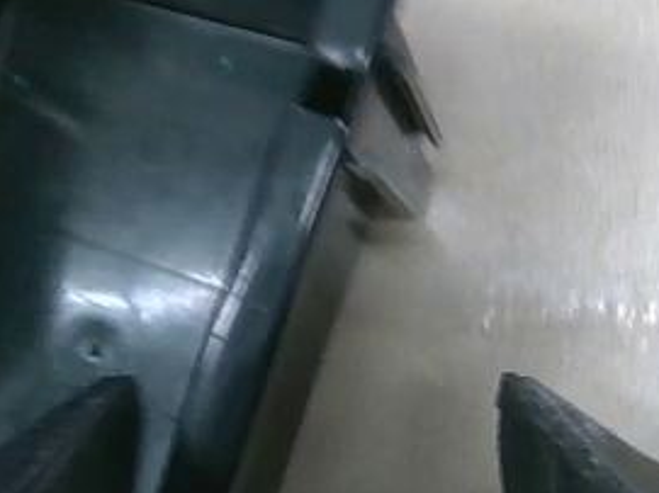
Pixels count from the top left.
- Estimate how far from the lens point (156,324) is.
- 203 mm
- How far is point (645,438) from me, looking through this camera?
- 189 mm
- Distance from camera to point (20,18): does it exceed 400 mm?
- No
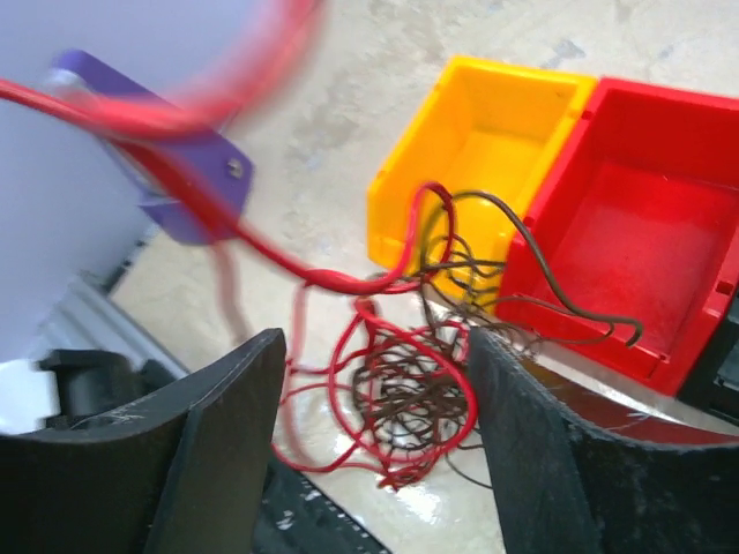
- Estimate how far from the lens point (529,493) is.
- 90 mm
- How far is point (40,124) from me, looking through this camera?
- 478 mm
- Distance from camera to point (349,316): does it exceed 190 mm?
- Yes
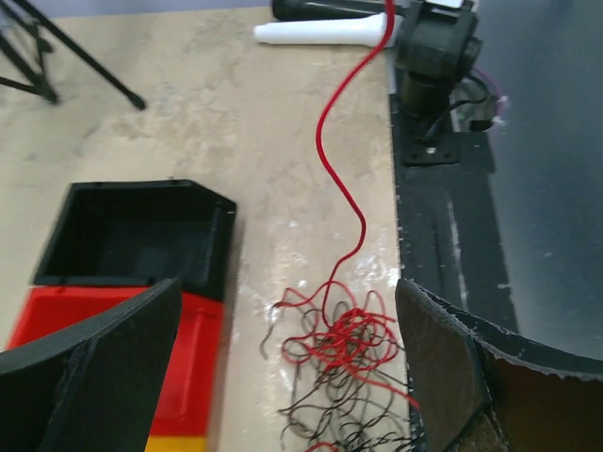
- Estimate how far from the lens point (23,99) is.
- 597 mm
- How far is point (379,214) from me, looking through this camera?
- 443 mm
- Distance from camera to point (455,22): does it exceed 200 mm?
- Yes
